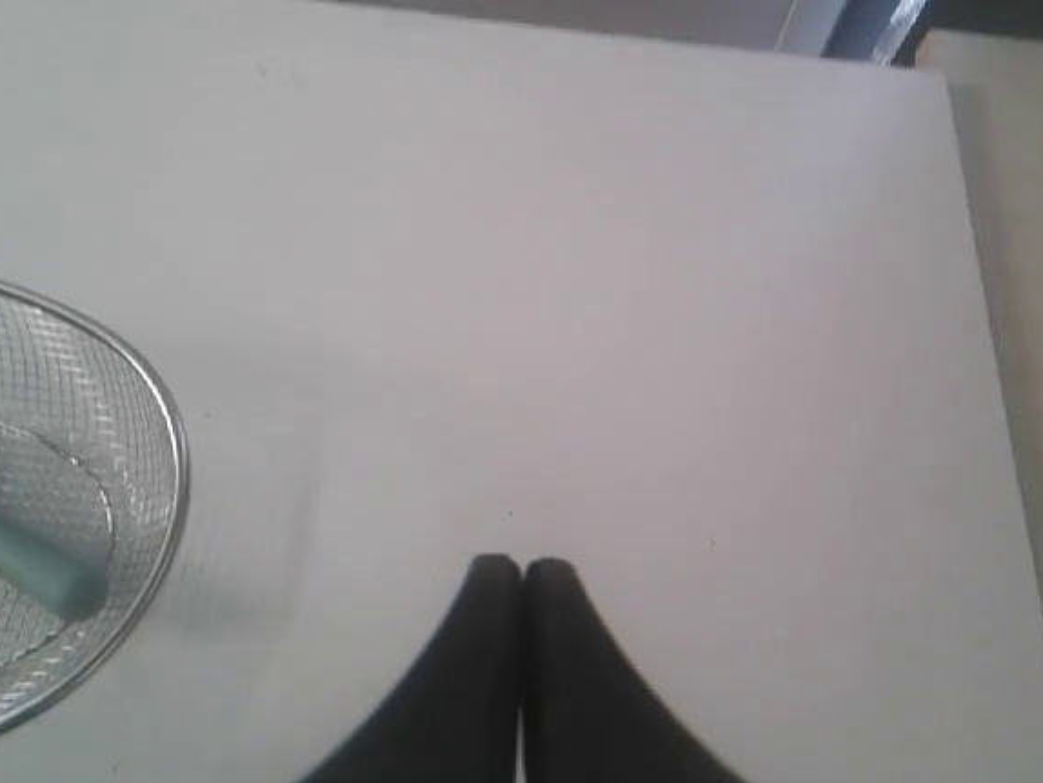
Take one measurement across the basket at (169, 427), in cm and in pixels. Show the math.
True size ~ 17.8 cm
Opposite edges: (67, 307), (67, 693)
Size in pixels = 693 - 307 = 386 px
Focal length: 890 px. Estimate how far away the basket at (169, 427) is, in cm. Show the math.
Distance from the camera = focal length * true size / size in pixels = 890 * 17.8 / 386 = 41.0 cm
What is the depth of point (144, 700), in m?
0.408
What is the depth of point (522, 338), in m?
0.508
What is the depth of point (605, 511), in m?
0.463
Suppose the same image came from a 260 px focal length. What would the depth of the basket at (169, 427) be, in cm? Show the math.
Distance from the camera = focal length * true size / size in pixels = 260 * 17.8 / 386 = 12.0 cm
